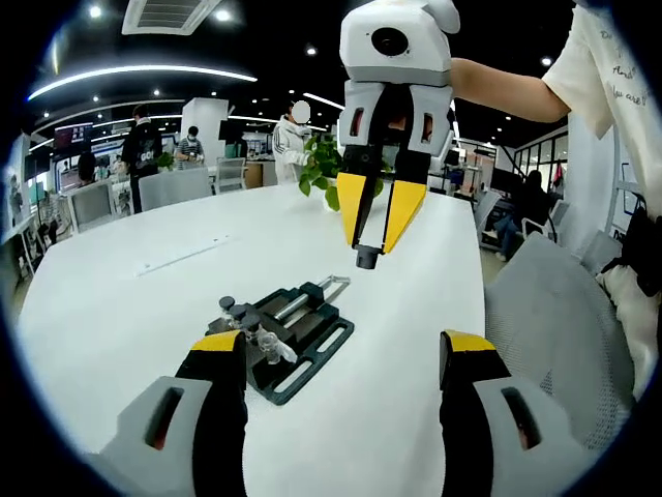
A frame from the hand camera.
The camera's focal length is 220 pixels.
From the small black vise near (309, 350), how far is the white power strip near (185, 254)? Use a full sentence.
The distance of the small black vise near (309, 350) from the white power strip near (185, 254) is about 381 mm.
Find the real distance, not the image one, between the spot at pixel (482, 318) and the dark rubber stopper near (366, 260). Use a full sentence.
The straight-line distance between the spot at pixel (482, 318) and the dark rubber stopper near (366, 260) is 298 mm.
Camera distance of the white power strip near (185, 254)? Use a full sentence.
Relative to the camera, the white power strip near (185, 254) sits at a depth of 414 mm.
